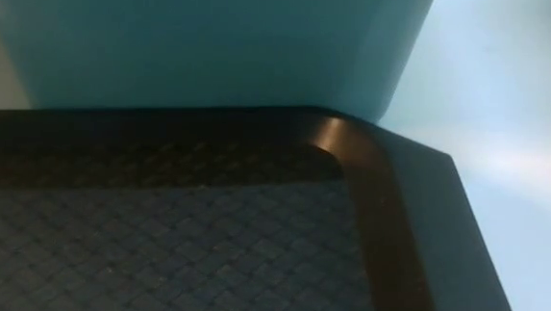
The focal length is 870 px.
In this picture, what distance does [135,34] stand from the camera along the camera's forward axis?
37.7cm

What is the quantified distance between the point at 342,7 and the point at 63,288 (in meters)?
0.165

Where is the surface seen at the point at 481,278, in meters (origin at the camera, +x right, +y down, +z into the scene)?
(0.066, 0.040, 0.277)

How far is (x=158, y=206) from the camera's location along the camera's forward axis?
0.341 meters

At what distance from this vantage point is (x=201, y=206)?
34.1cm

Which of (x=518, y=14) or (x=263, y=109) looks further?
(x=518, y=14)

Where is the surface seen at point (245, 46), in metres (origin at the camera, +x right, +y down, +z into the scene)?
(-0.013, -0.047, 0.387)

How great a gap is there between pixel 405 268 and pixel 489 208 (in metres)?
0.087

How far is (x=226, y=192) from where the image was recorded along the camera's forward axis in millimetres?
348

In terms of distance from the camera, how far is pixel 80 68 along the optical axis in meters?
0.389

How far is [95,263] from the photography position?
0.313m

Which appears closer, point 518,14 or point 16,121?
point 16,121

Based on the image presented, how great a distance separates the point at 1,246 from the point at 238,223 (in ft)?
0.284

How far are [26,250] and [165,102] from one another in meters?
0.115

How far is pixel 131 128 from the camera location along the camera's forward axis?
0.377 metres

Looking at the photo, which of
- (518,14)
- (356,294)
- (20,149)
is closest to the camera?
(356,294)

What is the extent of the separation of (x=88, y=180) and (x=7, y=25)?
74 mm

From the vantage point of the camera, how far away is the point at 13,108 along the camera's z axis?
41.4 cm

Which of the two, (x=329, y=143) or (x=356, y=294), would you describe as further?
(x=329, y=143)

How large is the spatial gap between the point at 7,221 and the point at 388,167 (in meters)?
0.146

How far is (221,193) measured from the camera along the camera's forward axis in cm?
34.8

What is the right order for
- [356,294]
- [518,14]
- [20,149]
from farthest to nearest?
[518,14] → [20,149] → [356,294]

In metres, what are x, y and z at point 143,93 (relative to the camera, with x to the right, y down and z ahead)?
(-0.060, -0.028, 0.404)
